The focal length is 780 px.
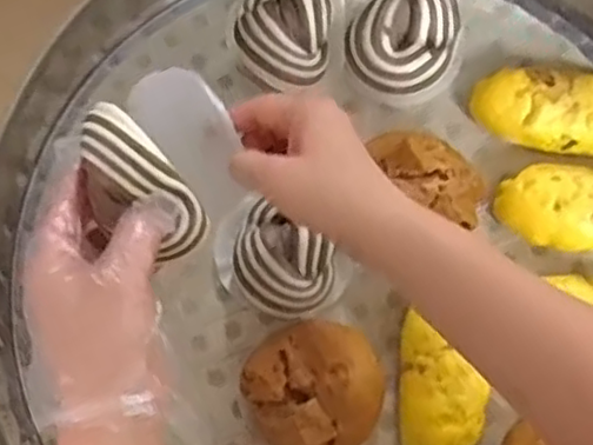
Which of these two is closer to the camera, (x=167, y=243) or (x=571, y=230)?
(x=167, y=243)

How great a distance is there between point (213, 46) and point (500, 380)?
0.328 meters

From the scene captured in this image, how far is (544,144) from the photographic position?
56.0 centimetres

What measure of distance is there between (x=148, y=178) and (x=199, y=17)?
23.7cm

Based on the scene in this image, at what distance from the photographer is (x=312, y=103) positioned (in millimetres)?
417

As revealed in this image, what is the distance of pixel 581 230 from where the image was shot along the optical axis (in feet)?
1.767

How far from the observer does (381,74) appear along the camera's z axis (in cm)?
56.1

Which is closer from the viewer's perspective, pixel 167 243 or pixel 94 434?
pixel 94 434

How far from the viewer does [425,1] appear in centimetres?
54.9

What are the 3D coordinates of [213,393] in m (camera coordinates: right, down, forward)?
(-0.058, 0.120, 0.549)

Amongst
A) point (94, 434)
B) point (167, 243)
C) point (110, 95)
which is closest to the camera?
point (94, 434)

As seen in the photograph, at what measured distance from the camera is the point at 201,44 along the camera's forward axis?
58.4cm

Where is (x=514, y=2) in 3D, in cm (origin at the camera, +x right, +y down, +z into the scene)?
(16.5, -16.6, 59.6)

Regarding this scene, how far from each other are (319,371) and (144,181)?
0.576 feet

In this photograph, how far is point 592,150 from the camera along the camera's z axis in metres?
0.563

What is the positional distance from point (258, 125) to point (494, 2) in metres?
0.248

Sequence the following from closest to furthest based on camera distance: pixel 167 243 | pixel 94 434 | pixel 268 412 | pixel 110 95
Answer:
1. pixel 94 434
2. pixel 167 243
3. pixel 268 412
4. pixel 110 95

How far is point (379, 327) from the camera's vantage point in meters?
0.557

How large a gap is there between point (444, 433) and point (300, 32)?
0.945ft

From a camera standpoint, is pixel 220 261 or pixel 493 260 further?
pixel 220 261

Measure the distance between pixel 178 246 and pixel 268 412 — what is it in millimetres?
155

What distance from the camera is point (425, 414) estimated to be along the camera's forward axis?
508mm

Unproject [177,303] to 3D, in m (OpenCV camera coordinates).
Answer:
(-0.084, 0.057, 0.549)
